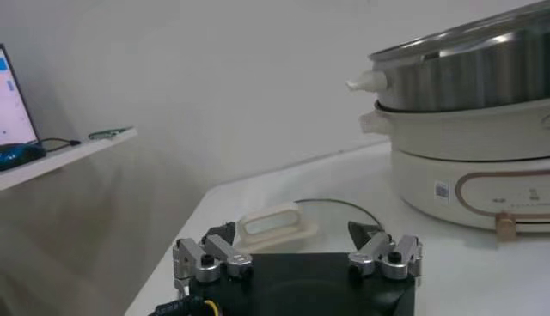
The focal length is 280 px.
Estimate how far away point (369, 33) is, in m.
0.631
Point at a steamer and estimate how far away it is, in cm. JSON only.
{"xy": [473, 78], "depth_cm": 26.4}
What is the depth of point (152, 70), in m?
0.692
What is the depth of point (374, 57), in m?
0.373
